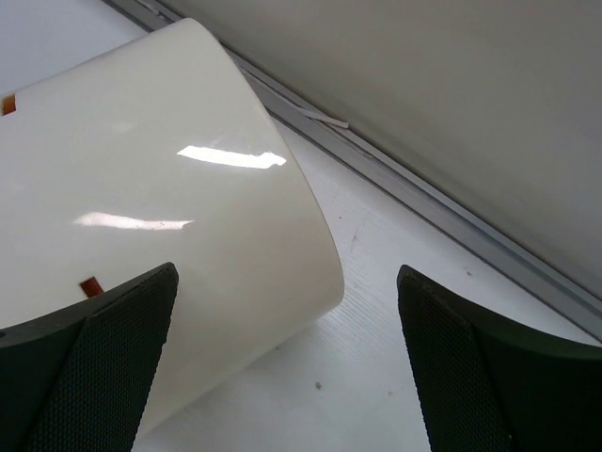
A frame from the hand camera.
Camera-to-point <531, 70> range?
26.4 centimeters.
Does point <252, 334> appear closer to the camera than point <361, 180> in this picture? Yes or no?
Yes.
What's the camera depth reading for point <78, 305>?
9.9 centimeters.
what is distance of point <134, 273> to the camera
16.3 centimeters.
Tell me how far into the scene point <179, 239> sits, measured from the camera.
16.8 centimeters.
how far between point <78, 305> and point <269, 318>
11.4 centimeters.
What's the distance between point <134, 273> and point <361, 180>?
32.6 centimeters.
